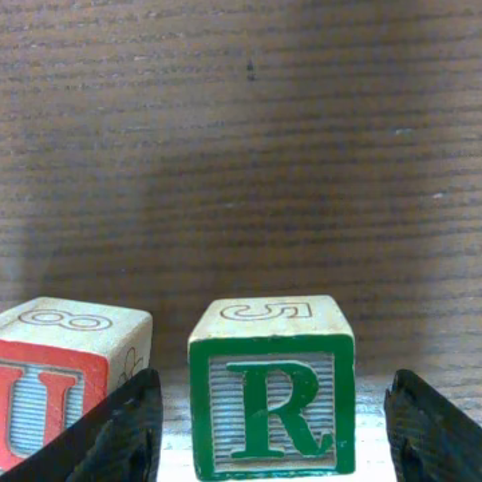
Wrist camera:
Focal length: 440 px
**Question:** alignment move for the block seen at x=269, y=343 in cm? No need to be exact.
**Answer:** 0 centimeters to the right, 2 centimeters up

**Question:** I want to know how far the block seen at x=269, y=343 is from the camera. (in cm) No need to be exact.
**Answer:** 8 centimeters

